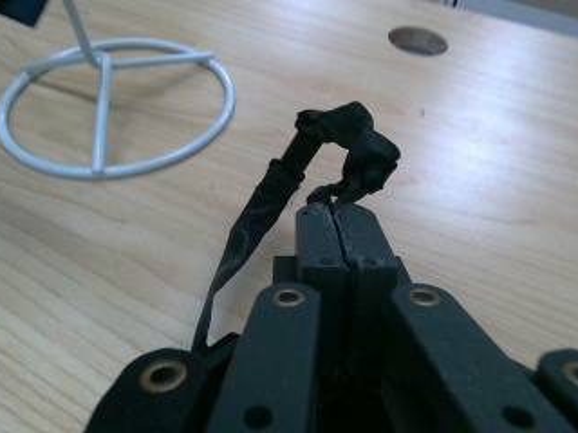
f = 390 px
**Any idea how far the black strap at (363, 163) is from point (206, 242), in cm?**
9.4 centimetres

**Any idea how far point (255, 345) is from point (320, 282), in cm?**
2.6 centimetres

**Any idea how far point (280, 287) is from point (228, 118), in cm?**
18.0 centimetres

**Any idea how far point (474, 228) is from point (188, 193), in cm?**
14.7 centimetres

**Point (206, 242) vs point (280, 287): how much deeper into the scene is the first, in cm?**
10.8 centimetres

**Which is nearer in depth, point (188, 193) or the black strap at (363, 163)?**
the black strap at (363, 163)

